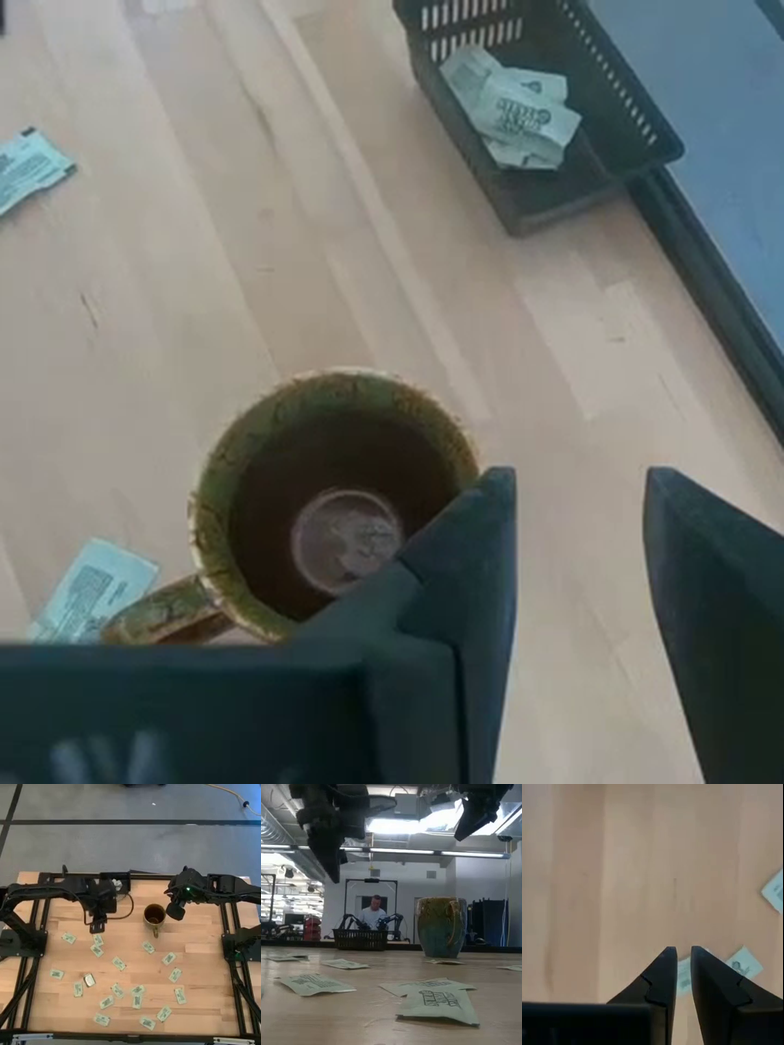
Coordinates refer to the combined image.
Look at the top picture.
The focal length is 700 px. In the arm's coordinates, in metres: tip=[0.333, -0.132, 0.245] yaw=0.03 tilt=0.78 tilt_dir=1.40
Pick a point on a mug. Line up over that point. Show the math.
Mug: pixel (333, 512)
Spot straight below the gripper: (418, 624)
Offset right in the picture: about -0.044 m
Offset up in the picture: about 0.049 m
Picture right, in the arm's axes = (cos(yaw), sin(yaw)) = (cos(0.03), sin(0.03)) = (1.000, 0.030)
Picture up, in the arm's axes = (-sin(yaw), cos(yaw)) = (-0.030, 1.000)
Move = offset right * picture right + offset up * picture up = -0.044 * (1.000, 0.030) + 0.049 * (-0.030, 1.000) = (-0.045, 0.048) m
Goal = tip + move = (0.333, -0.132) + (-0.045, 0.048) = (0.288, -0.084) m
Distance to move = sqrt((-0.045)^2 + 0.048^2) = 0.066 m
Lined up to begin with (within 0.02 m)? 0.066 >= 0.02, so no
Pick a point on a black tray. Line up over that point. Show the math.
Black tray: pixel (555, 163)
Spot straight below the gripper: (418, 624)
Offset right in the picture: about 0.070 m
Offset up in the picture: about 0.270 m
Picture right, in the arm's axes = (cos(yaw), sin(yaw)) = (cos(0.03), sin(0.03)) = (1.000, 0.030)
Picture up, in the arm's axes = (-sin(yaw), cos(yaw)) = (-0.030, 1.000)
Move = offset right * picture right + offset up * picture up = 0.070 * (1.000, 0.030) + 0.270 * (-0.030, 1.000) = (0.062, 0.272) m
Goal = tip + move = (0.333, -0.132) + (0.062, 0.272) = (0.395, 0.140) m
Distance to move = sqrt(0.062^2 + 0.272^2) = 0.279 m
Lined up to begin with (within 0.02 m)? 0.279 >= 0.02, so no
